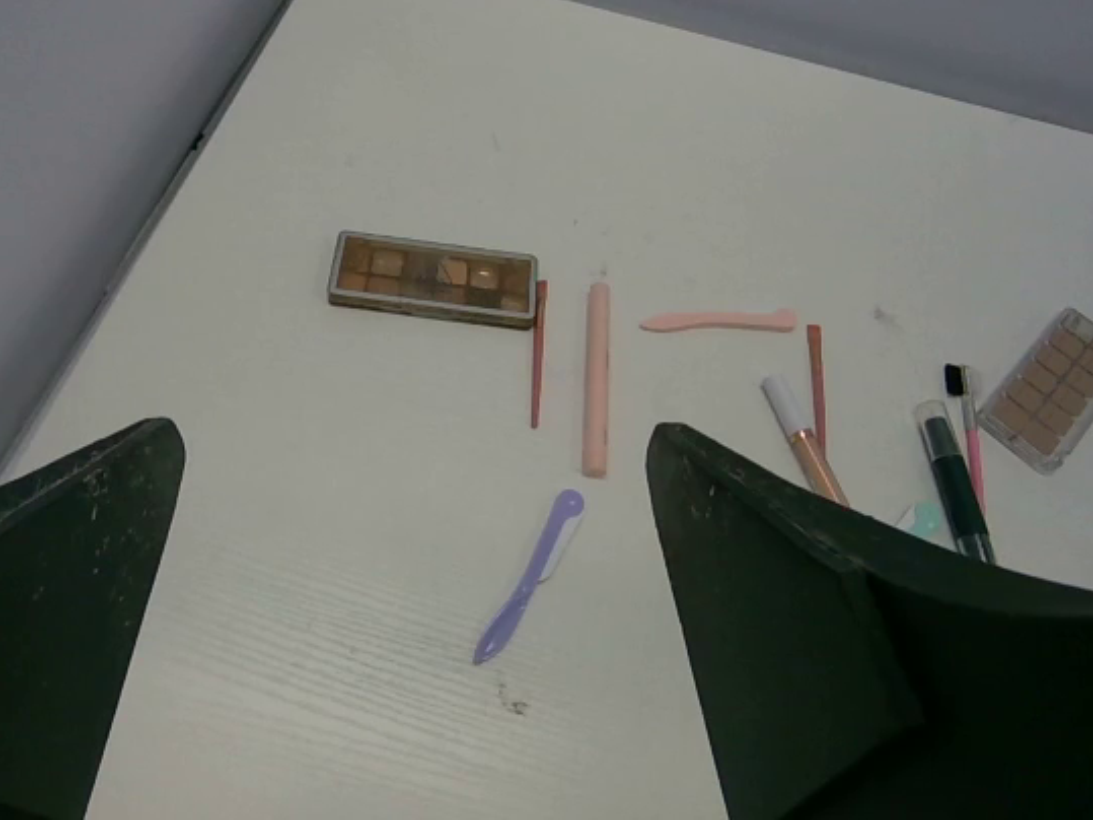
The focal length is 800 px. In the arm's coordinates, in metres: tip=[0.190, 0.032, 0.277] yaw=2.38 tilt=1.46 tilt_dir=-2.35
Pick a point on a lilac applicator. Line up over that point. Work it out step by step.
Lilac applicator: at (532, 575)
Spot straight below the gripper: (381, 689)
Offset right in the image ≈ 0.076 m
Offset up in the image ≈ 0.058 m
Image right, in the arm's axes = (cos(yaw), sin(yaw)) = (cos(2.38), sin(2.38)) = (-0.724, 0.690)
Image up, in the arm's axes = (-sin(yaw), cos(yaw)) = (-0.690, -0.724)
Move = offset right * image right + offset up * image up = 0.076 * (-0.724, 0.690) + 0.058 * (-0.690, -0.724) = (-0.095, 0.010) m
Goal = tip + move = (0.190, 0.032) + (-0.095, 0.010) = (0.095, 0.042) m
Length of the move = sqrt((-0.095)^2 + 0.010^2) = 0.096 m
Lined up to begin with (within 0.02 m)? 0.096 >= 0.02, so no
